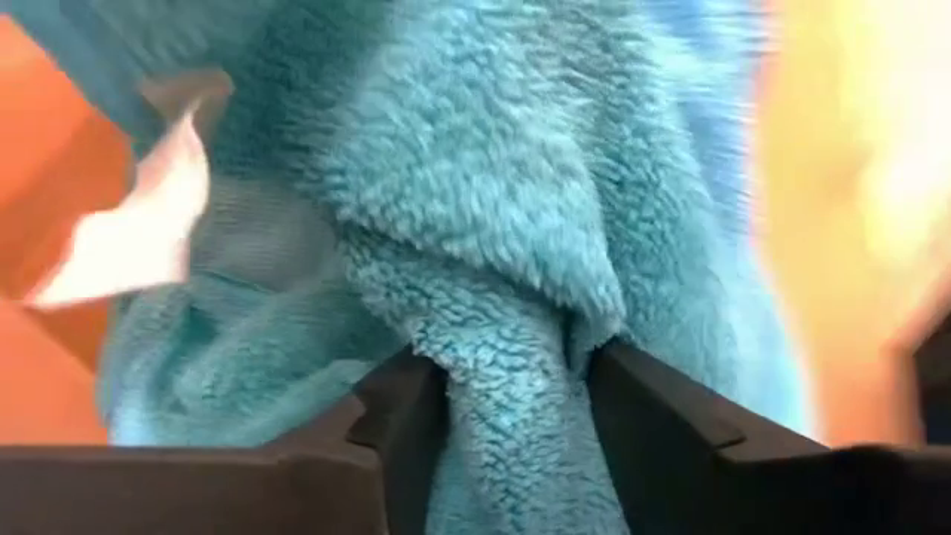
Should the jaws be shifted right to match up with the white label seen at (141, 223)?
No.
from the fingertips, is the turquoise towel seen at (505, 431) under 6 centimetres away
Yes.
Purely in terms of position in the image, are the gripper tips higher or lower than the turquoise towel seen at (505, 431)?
Higher.
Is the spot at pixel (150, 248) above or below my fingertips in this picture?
Above.
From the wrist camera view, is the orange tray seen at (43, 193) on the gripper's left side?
Yes.
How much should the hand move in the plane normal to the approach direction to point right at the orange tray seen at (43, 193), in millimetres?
Left: 106 millimetres and up: 36 millimetres.
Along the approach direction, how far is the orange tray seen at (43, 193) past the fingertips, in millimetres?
7 millimetres.
